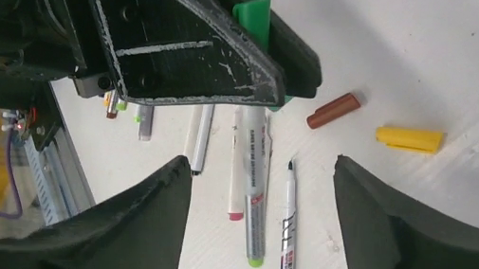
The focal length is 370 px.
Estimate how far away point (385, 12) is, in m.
0.264
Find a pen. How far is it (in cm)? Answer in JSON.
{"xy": [287, 259], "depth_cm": 28.0}
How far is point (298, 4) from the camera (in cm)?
30.9
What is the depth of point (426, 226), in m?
0.079
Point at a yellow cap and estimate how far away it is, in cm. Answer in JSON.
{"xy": [424, 141], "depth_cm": 23.1}
